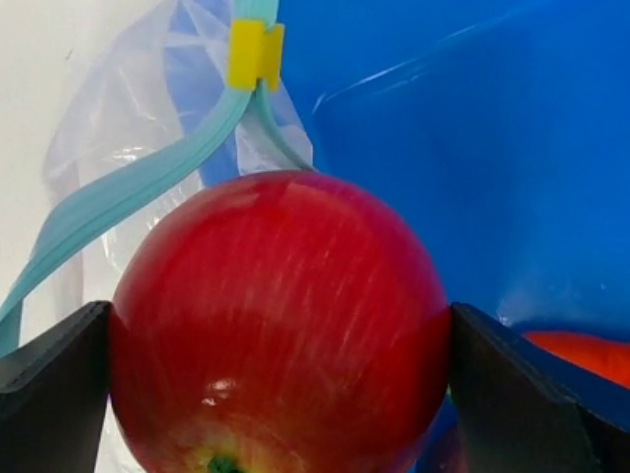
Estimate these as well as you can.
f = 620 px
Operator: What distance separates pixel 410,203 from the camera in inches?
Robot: 14.3
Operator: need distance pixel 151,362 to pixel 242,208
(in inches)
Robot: 1.4
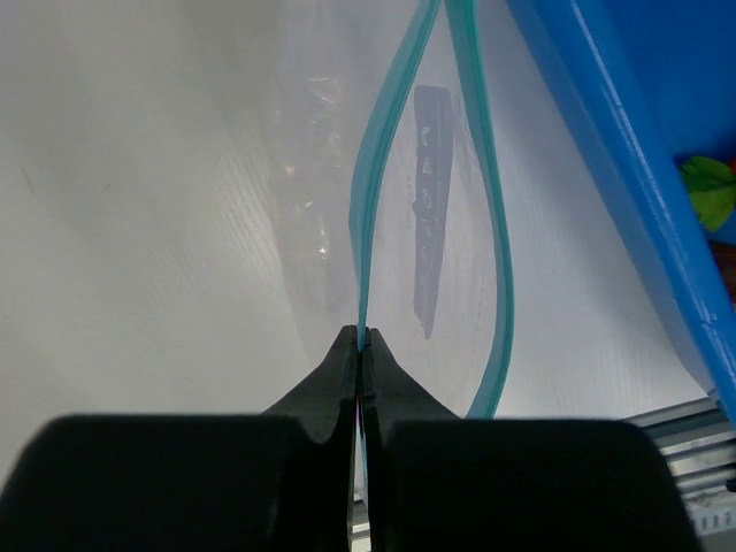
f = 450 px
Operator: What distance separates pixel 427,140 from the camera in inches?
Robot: 10.8
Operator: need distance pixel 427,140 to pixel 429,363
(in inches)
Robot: 6.4
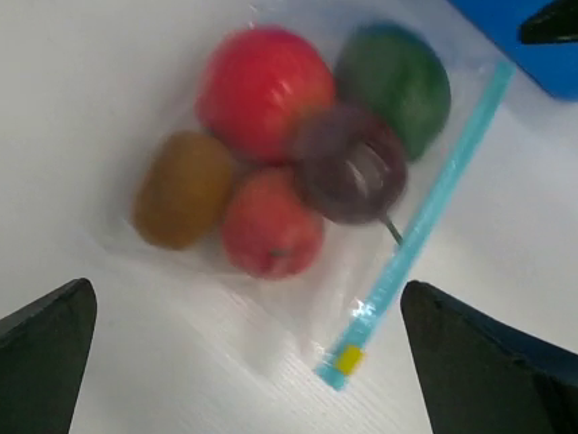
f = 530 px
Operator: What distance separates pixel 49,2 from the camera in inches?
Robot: 13.1
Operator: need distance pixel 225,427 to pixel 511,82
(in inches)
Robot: 13.3
